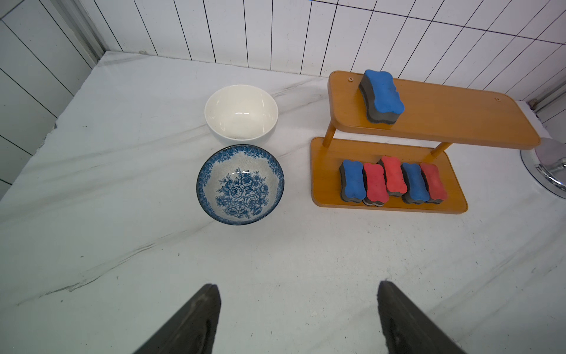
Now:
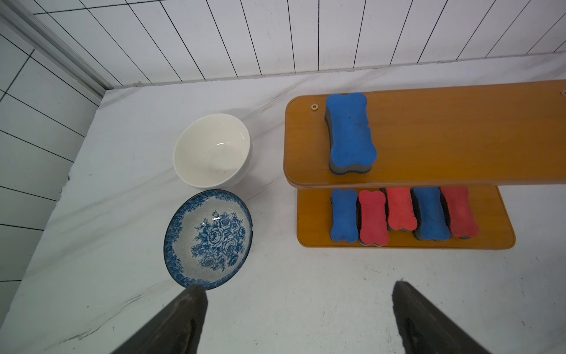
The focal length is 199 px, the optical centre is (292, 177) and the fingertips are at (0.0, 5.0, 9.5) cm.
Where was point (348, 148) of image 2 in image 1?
[385, 101]
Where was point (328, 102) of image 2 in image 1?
[366, 73]
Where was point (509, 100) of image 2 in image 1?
[471, 96]
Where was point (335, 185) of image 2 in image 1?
[372, 129]
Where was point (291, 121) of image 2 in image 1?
[335, 85]
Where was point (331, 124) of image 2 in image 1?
[370, 87]
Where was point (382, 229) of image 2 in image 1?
[383, 191]
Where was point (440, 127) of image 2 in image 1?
[433, 104]
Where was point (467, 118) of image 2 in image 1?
[449, 102]
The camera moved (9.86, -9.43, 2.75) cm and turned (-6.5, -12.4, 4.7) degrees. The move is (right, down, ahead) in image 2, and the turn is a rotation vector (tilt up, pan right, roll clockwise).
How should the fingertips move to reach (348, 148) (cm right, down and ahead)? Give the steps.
Match in image 1: (385, 101)
Lens distortion: small
Without the rotation = (385, 101) rotated by (6.5, 12.4, -4.7) degrees = (443, 49)
Parallax in y = 49 - 148 = -99 px
Pixels from centre = 49 - 177 = -128 px
Depth = (focal length * move down - pixels from centre * move ahead) / parallax = (199 * (-9.43) - (-128) * 2.75) / (-99) = (-1876.57 - (-352)) / (-99) = -1524.57 / (-99) = 15.4 cm
Right of the camera ≈ 4.4 cm
Down from the camera ≈ -2.1 cm
Offset = (right, down, depth) - fingertips = (4.4, -2.1, 15.4) - (0.0, 5.0, 9.5) = (4.4, -7.1, 5.9) cm
Is that point where the fingertips would close? no
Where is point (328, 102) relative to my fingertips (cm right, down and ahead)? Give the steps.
Match in image 1: (366, 73)
Lens distortion: small
Without the rotation = (366, 73) rotated by (6.5, 12.4, -4.7) degrees = (417, 19)
Parallax in x = 417 - 328 = 89 px
Pixels from centre = 417 - 292 = 125 px
Depth = (focal length * move right - pixels from centre * move ahead) / parallax = (199 * 9.86 - 125 * 2.75) / 89 = (1962.14 - 343.75) / 89 = 1618.39 / 89 = 18.2 cm
Right of the camera ≈ 3.3 cm
Down from the camera ≈ -6.5 cm
Offset = (right, down, depth) - fingertips = (3.3, -6.5, 18.2) - (0.0, 5.0, 9.5) = (3.3, -11.5, 8.7) cm
Is that point where the fingertips would close? no
